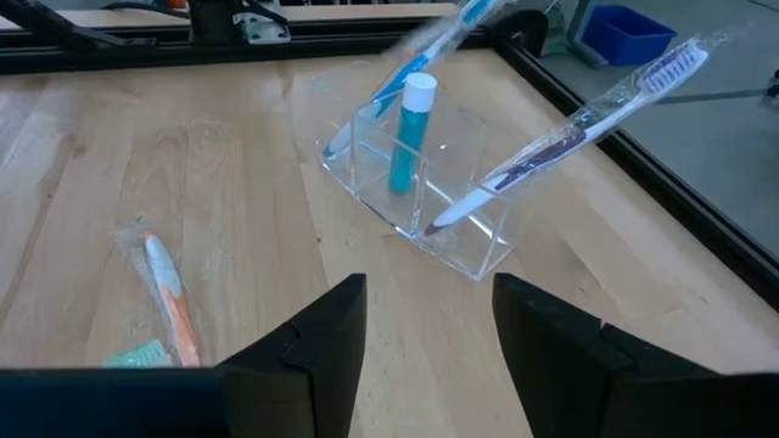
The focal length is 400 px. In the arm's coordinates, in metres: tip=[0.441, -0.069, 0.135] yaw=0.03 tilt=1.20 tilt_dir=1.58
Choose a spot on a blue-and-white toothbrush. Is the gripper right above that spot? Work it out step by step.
Blue-and-white toothbrush: at (683, 71)
Spot straight below the gripper: below the image
Error right in the image ≈ 0.106 m
Error up in the image ≈ 0.090 m
Image right, in the arm's axes = (cos(yaw), sin(yaw)) = (cos(0.03), sin(0.03)) = (1.000, 0.030)
Image up, in the arm's axes = (-sin(yaw), cos(yaw)) = (-0.030, 1.000)
Move = error right × image right + error up × image up = 0.106 × (1.000, 0.030) + 0.090 × (-0.030, 1.000) = (0.103, 0.093) m
New position = tip + move = (0.441, -0.069) + (0.103, 0.093) = (0.544, 0.024) m
Length of the move = √(0.103² + 0.093²) = 0.139 m
Lined up (within 0.02 m)? 0.139 ≥ 0.02, so no
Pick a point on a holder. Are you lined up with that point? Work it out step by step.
Holder: at (455, 158)
Spot straight below the gripper: below the image
Error right in the image ≈ 0.054 m
Error up in the image ≈ 0.247 m
Image right, in the arm's axes = (cos(yaw), sin(yaw)) = (cos(0.03), sin(0.03)) = (1.000, 0.030)
Image up, in the arm's axes = (-sin(yaw), cos(yaw)) = (-0.030, 1.000)
Move = error right × image right + error up × image up = 0.054 × (1.000, 0.030) + 0.247 × (-0.030, 1.000) = (0.047, 0.249) m
New position = tip + move = (0.441, -0.069) + (0.047, 0.249) = (0.488, 0.180) m
Length of the move = √(0.047² + 0.249²) = 0.253 m
Lined up (within 0.02 m)? 0.253 ≥ 0.02, so no
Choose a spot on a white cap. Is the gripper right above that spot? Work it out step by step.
White cap: at (420, 85)
Spot straight below the gripper: below the image
Error right in the image ≈ 0.010 m
Error up in the image ≈ 0.195 m
Image right, in the arm's axes = (cos(yaw), sin(yaw)) = (cos(0.03), sin(0.03)) = (1.000, 0.030)
Image up, in the arm's axes = (-sin(yaw), cos(yaw)) = (-0.030, 1.000)
Move = error right × image right + error up × image up = 0.010 × (1.000, 0.030) + 0.195 × (-0.030, 1.000) = (0.004, 0.195) m
New position = tip + move = (0.441, -0.069) + (0.004, 0.195) = (0.445, 0.126) m
Length of the move = √(0.004² + 0.195²) = 0.195 m
Lined up (within 0.02 m)? 0.195 ≥ 0.02, so no
